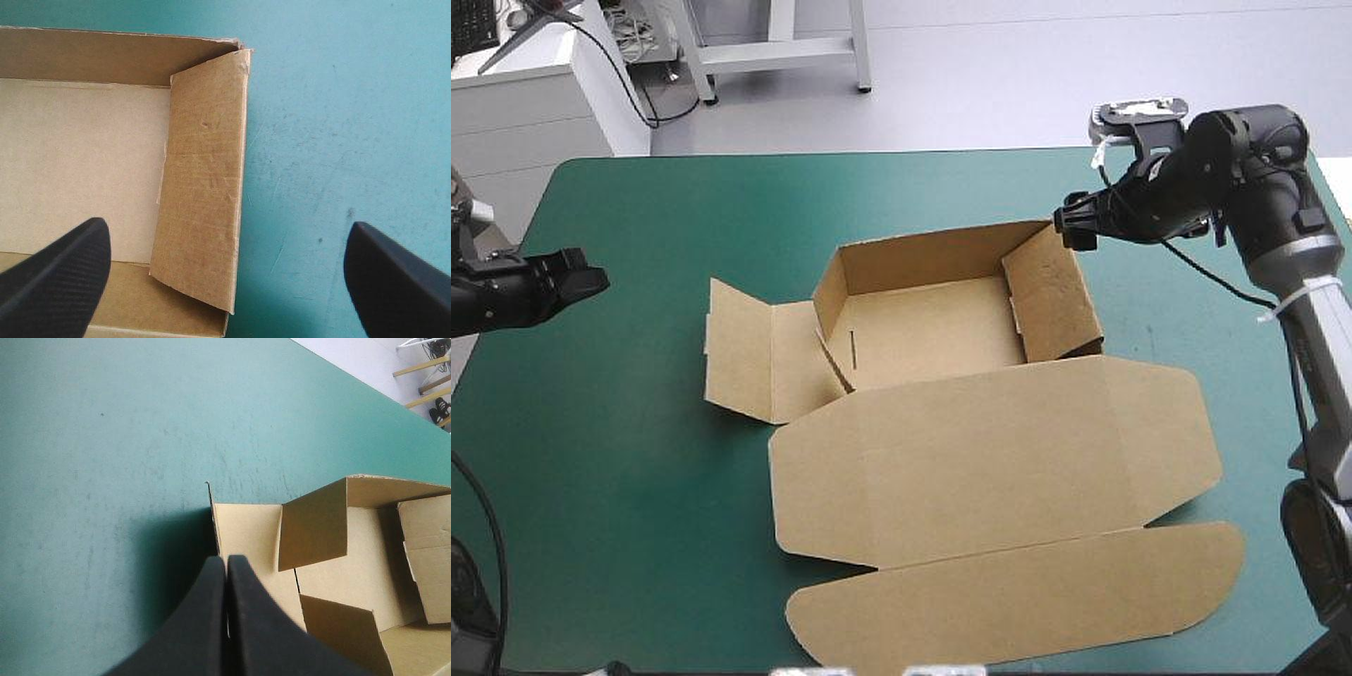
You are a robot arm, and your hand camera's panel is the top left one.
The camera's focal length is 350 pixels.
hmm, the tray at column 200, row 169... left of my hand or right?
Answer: left
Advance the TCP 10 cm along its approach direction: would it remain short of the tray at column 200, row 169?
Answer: Yes.
